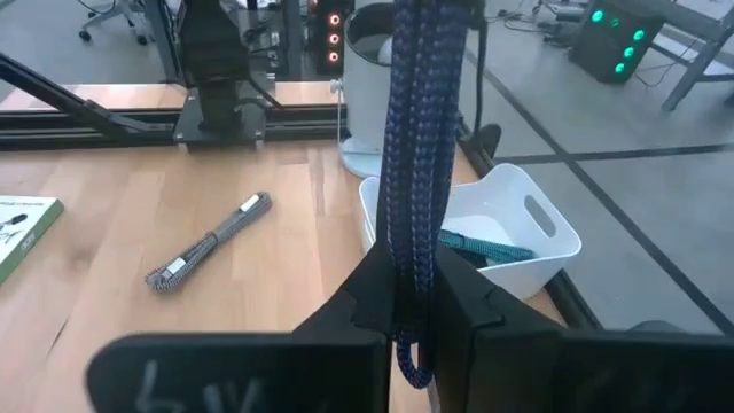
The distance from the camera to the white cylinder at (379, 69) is 39.8 cm.
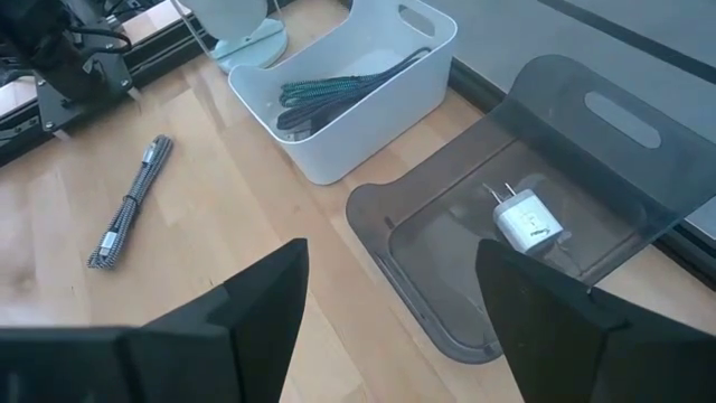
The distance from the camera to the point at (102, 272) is 36.6 cm.
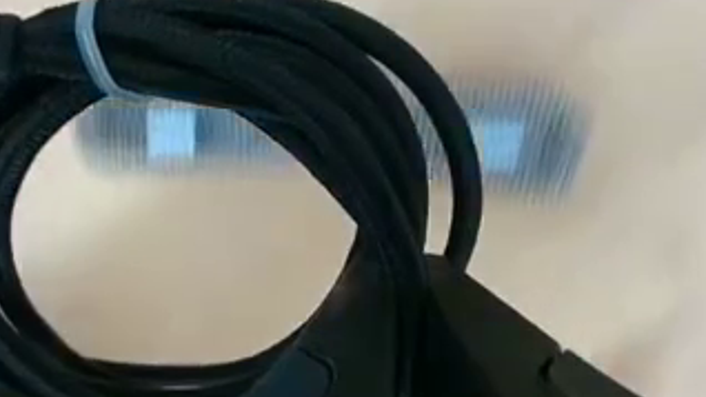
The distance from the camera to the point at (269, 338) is 25.5 cm.
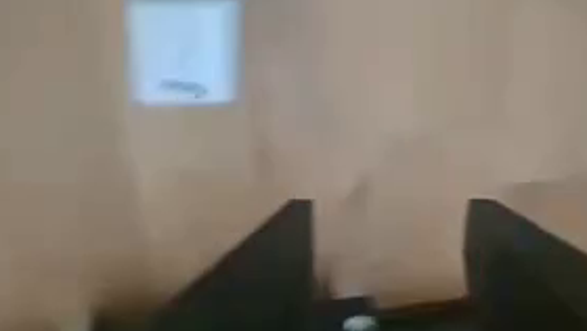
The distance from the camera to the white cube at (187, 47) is 21.1 cm.
